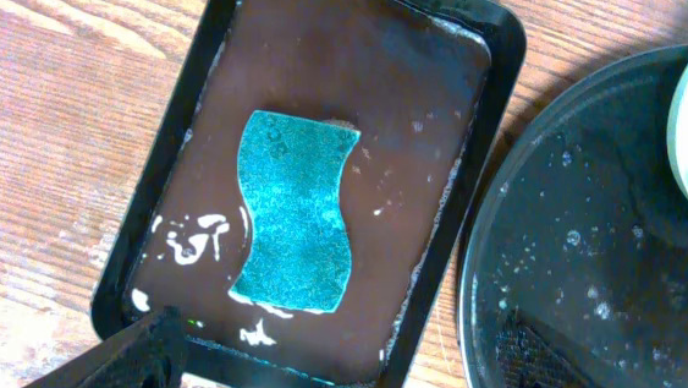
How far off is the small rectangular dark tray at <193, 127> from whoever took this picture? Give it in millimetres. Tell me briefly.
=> In camera coordinates, the small rectangular dark tray at <193, 127> has a depth of 254 millimetres.
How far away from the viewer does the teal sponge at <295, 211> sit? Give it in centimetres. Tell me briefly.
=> The z-distance from the camera to the teal sponge at <295, 211> is 26.2 centimetres.
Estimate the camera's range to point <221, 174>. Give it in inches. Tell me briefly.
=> Point <221, 174> sits 10.1 inches from the camera.
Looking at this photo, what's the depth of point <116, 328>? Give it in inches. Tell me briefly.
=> Looking through the camera, point <116, 328> is about 9.4 inches away.
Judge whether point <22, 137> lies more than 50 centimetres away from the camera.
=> Nope
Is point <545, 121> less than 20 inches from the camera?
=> Yep
